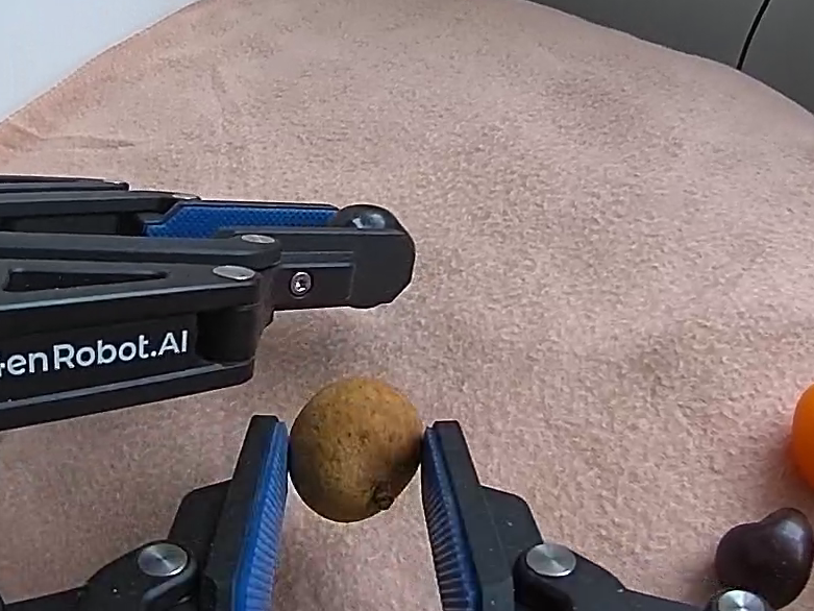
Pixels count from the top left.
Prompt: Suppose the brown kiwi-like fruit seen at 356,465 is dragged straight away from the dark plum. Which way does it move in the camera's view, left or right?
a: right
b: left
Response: b

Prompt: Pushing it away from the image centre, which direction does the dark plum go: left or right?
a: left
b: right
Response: b

